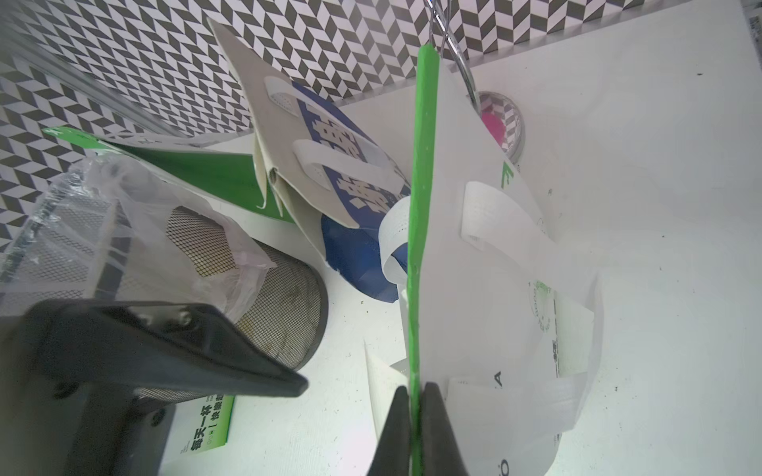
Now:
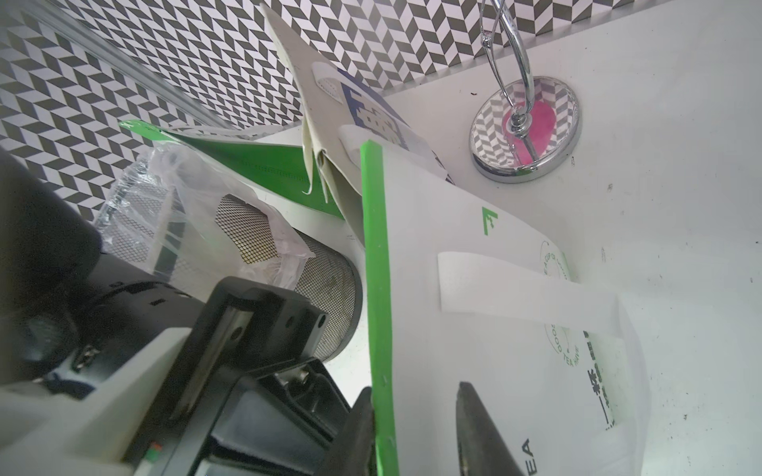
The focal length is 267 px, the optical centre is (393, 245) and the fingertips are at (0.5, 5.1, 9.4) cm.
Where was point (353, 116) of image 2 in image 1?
[308, 128]
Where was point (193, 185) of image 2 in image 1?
[139, 198]
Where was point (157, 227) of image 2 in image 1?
[98, 243]
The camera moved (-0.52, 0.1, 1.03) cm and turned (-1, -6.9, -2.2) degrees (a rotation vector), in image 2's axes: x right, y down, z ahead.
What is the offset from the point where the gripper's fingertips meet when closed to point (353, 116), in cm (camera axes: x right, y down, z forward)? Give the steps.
Match in image 1: (308, 128)
Lens distortion: small
With the camera's turn undone = (308, 128) rotated by (1, 6.9, 2.2) degrees = (346, 123)
Disparity in x = 346 − 353 = -7 px, too small to triangulate
Estimated depth ≈ 20.6 cm
Right of the camera ≈ -3.2 cm
Down from the camera ≈ -9.4 cm
Offset = (right, down, depth) − fingertips = (-3.2, -9.4, 20.6) − (0.5, 5.1, 9.4) = (-3.7, -14.5, 11.2) cm
Between the fingers? no
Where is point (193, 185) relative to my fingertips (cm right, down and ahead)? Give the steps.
Match in image 1: (139, 198)
Lens distortion: small
With the camera's turn undone = (139, 198) rotated by (1, 6.9, 2.2) degrees = (195, 190)
Disparity in y = 190 − 185 = 5 px, too small to triangulate
Estimated depth ≈ 22.6 cm
Right of the camera ≈ -17.1 cm
Down from the camera ≈ -4.8 cm
Offset = (right, down, depth) − fingertips = (-17.1, -4.8, 22.6) − (0.5, 5.1, 9.4) = (-17.6, -9.9, 13.2) cm
Between the fingers? no
